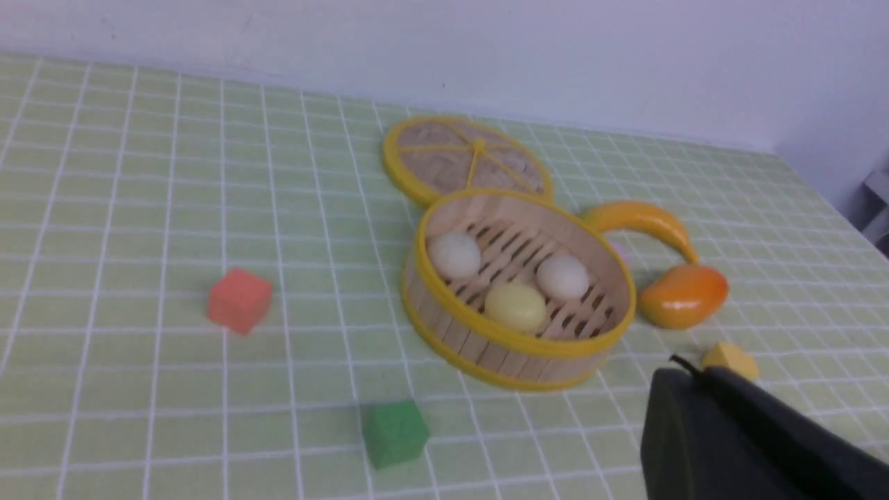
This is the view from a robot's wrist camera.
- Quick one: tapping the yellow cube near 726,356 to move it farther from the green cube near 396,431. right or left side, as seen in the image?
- Left
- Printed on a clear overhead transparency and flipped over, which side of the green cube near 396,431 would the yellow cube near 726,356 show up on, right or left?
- Left
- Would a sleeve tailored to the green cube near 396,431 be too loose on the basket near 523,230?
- No
